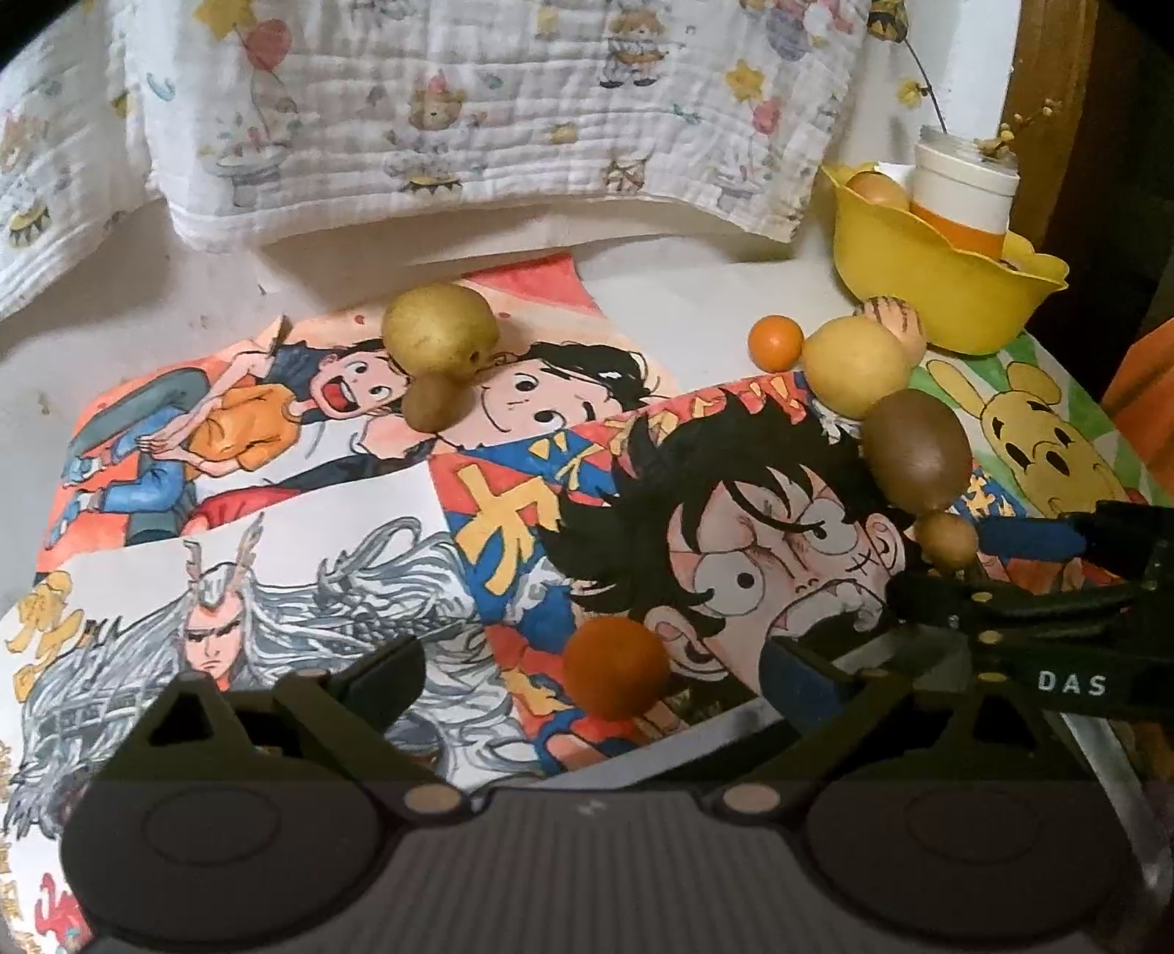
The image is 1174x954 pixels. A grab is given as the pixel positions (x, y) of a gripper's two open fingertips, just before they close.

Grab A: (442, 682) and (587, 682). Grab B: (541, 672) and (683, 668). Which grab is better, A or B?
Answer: B

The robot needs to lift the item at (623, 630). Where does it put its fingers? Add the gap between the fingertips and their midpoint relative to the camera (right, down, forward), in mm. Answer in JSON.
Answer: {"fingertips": [[533, 660], [693, 696]], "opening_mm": 55, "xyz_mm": [7, 57, 174]}

